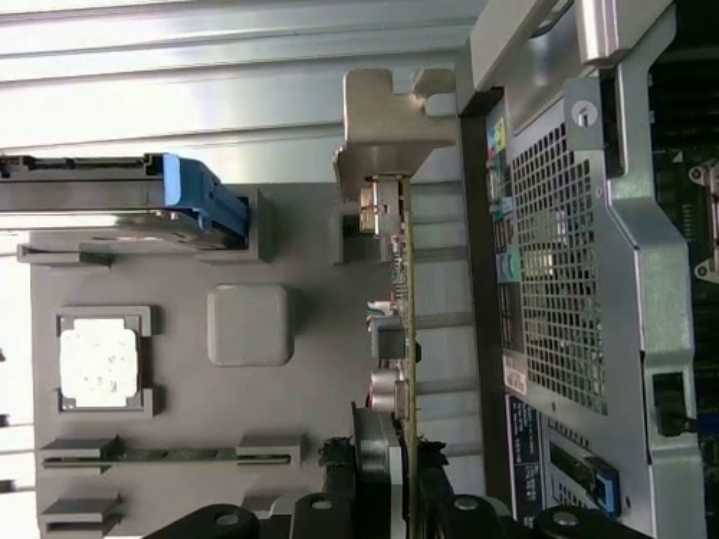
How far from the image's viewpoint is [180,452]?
320 mm

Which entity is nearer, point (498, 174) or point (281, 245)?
point (498, 174)

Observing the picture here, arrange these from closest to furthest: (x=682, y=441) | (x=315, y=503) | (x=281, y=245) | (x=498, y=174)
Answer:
(x=315, y=503), (x=682, y=441), (x=498, y=174), (x=281, y=245)

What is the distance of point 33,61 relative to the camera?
1.123 feet

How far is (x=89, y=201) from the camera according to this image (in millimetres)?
185

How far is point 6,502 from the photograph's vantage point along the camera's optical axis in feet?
1.092

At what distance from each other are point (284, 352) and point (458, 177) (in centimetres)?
19.1

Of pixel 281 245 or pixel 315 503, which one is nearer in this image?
pixel 315 503

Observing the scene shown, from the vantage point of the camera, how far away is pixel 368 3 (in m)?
0.346

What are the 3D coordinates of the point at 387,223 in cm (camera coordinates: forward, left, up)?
(15.4, -0.8, 1.2)

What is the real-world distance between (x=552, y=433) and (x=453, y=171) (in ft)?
0.527

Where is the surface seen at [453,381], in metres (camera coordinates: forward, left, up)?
(0.340, -0.057, -0.068)

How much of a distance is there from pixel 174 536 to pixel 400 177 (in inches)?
4.05

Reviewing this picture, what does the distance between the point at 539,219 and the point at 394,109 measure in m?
0.141

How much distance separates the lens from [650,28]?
0.191 metres

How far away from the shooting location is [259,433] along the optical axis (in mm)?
330

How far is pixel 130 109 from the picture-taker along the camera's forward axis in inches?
13.49

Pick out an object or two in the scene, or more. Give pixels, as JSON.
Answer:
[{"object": "card", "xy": [397, 319]}]
